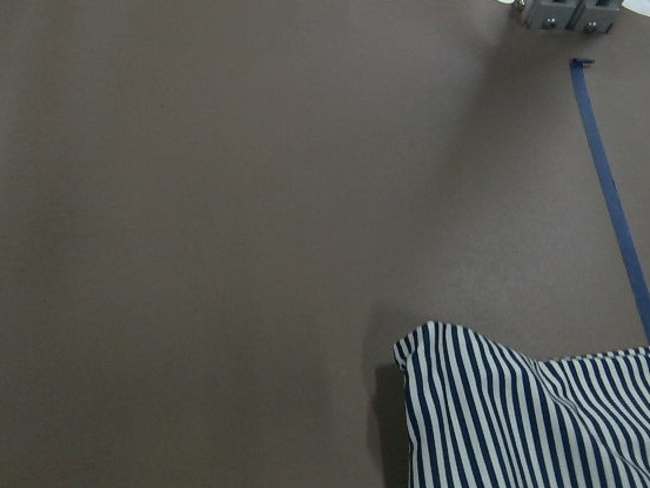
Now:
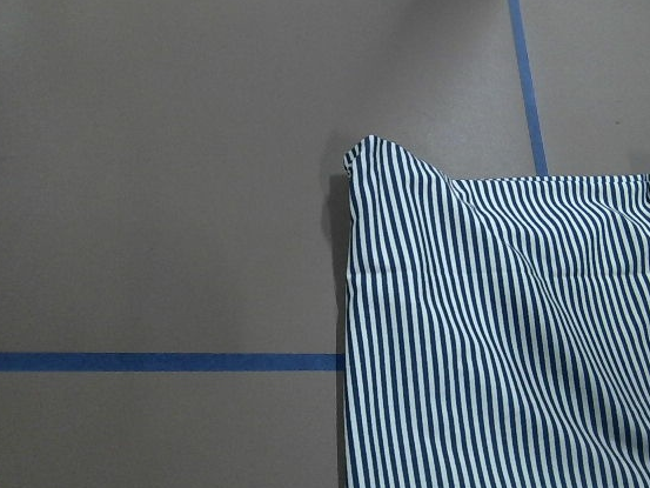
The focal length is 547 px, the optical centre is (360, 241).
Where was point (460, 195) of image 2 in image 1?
[554, 389]
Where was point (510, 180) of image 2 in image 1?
[616, 356]
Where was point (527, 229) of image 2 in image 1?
out of view
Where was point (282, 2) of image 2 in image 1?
[306, 140]
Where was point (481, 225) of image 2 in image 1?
[589, 435]
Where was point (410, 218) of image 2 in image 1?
[492, 435]
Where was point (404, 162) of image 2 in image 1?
[477, 353]
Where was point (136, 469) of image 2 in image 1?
out of view
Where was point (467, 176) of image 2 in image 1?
[557, 355]
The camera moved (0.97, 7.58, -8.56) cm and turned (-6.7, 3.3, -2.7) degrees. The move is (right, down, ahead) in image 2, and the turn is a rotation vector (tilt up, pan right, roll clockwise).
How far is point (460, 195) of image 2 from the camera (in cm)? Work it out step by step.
In image 1: (554, 389)
Lens distortion: small
Without the rotation = (554, 389) rotated by (6.7, -3.3, 2.7) degrees = (510, 328)
Disparity in y = 328 - 195 = 133 px
Pixels from centre = 328 - 241 = 87 px
Depth = (focal length * move down - pixels from centre * move ahead) / disparity = (547 * 7.58 - 87 * (-8.56)) / 133 = (4146.26 - (-744.72)) / 133 = 4890.98 / 133 = 36.8 cm
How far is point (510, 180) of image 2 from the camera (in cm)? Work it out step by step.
In image 1: (616, 356)
Lens distortion: small
Without the rotation = (616, 356) rotated by (6.7, -3.3, 2.7) degrees = (570, 299)
Disparity in y = 299 - 180 = 119 px
Pixels from centre = 299 - 241 = 58 px
Depth = (focal length * move down - pixels from centre * move ahead) / disparity = (547 * 7.58 - 58 * (-8.56)) / 119 = (4146.26 - (-496.48)) / 119 = 4642.74 / 119 = 39.0 cm
